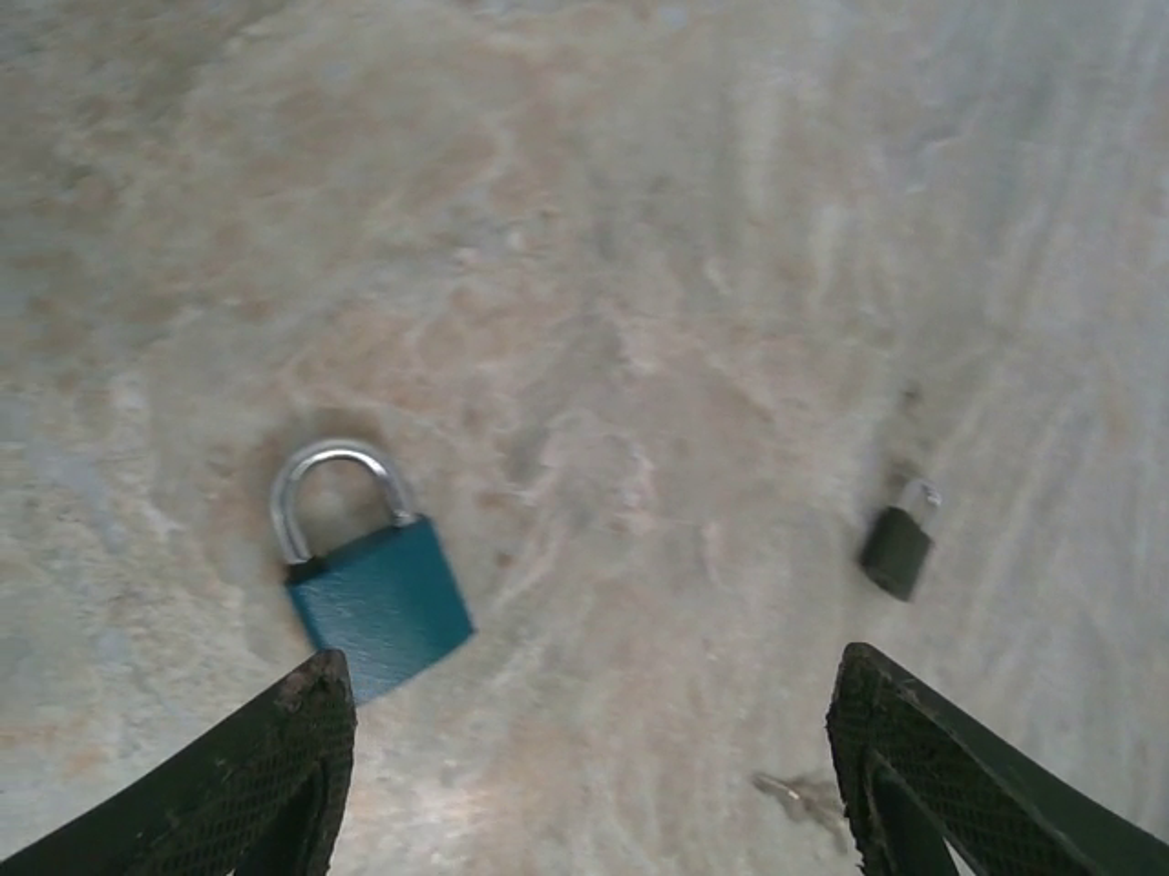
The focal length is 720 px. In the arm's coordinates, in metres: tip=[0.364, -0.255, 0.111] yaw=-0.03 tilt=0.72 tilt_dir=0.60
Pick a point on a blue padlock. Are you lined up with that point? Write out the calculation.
Blue padlock: at (380, 603)
Where the gripper would land if it went straight down: (372, 558)
Gap right in the image ≈ 0.001 m
Gap up in the image ≈ -0.010 m
Image right, in the arm's axes = (cos(yaw), sin(yaw)) = (cos(-0.03), sin(-0.03)) = (1.000, -0.030)
Image up, in the arm's axes = (-sin(yaw), cos(yaw)) = (0.030, 1.000)
Move = gap right * image right + gap up * image up = 0.001 * (1.000, -0.030) + (-0.010) * (0.030, 1.000) = (0.001, -0.010) m
Target = tip + move = (0.364, -0.255) + (0.001, -0.010) = (0.365, -0.265) m
Length of the move = sqrt(0.001^2 + (-0.010)^2) = 0.010 m
Lined up (within 0.02 m)? 0.010 < 0.02, so yes
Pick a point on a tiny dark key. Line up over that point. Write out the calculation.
Tiny dark key: at (895, 550)
Where the gripper would land if it went straight down: (372, 558)
Gap right in the image ≈ 0.213 m
Gap up in the image ≈ -0.028 m
Image right, in the arm's axes = (cos(yaw), sin(yaw)) = (cos(-0.03), sin(-0.03)) = (1.000, -0.030)
Image up, in the arm's axes = (-sin(yaw), cos(yaw)) = (0.030, 1.000)
Move = gap right * image right + gap up * image up = 0.213 * (1.000, -0.030) + (-0.028) * (0.030, 1.000) = (0.212, -0.034) m
Target = tip + move = (0.364, -0.255) + (0.212, -0.034) = (0.576, -0.289) m
Length of the move = sqrt(0.212^2 + (-0.034)^2) = 0.215 m
Lined up before moving (within 0.02 m)? 0.215 >= 0.02, so no
